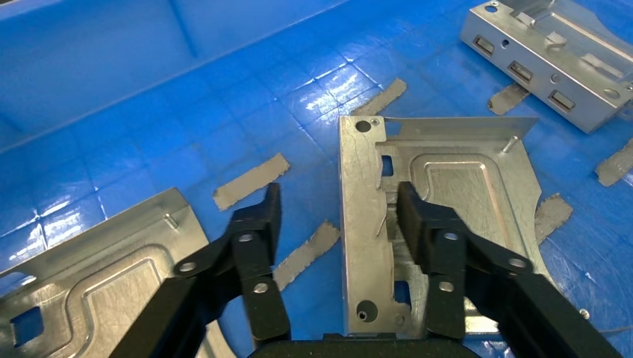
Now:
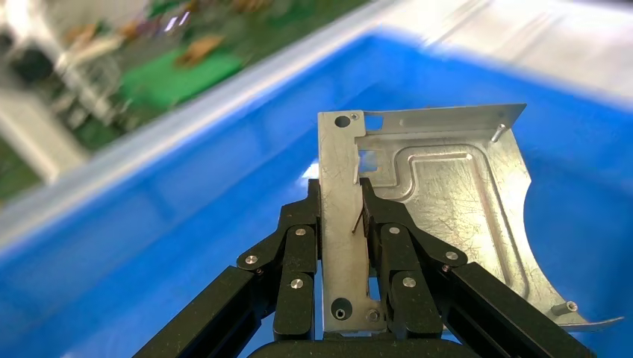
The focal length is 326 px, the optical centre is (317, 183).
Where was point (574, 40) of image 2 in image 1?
out of view
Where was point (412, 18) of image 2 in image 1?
out of view
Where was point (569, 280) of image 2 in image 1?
out of view
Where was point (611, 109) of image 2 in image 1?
out of view
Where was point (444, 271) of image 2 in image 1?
on the gripper
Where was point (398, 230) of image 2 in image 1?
on the gripper
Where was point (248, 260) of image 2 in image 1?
on the gripper
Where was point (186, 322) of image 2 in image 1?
on the gripper
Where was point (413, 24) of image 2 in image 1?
out of view
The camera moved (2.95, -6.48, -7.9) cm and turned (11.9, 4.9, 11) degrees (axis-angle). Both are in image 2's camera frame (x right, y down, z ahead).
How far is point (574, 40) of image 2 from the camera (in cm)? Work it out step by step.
Match in image 1: out of view, so can't triangulate
Estimated depth ≈ 48.6 cm
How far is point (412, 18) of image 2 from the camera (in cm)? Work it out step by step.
Match in image 1: out of view, so can't triangulate
Estimated depth ≈ 58.7 cm
